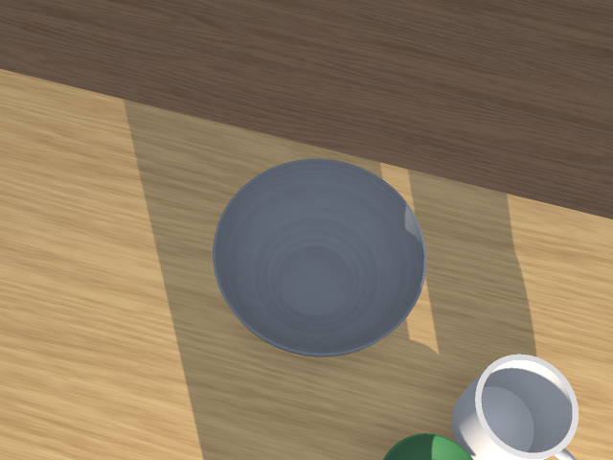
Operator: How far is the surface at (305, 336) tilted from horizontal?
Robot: 45°.
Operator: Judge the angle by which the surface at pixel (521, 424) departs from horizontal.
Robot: 0°.
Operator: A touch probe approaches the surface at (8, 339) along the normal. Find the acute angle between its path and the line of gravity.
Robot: 0°.
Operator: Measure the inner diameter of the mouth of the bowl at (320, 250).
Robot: 18.6 centimetres.
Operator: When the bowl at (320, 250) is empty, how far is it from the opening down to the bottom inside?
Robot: 7.2 centimetres.
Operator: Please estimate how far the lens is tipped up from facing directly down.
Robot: 26°.
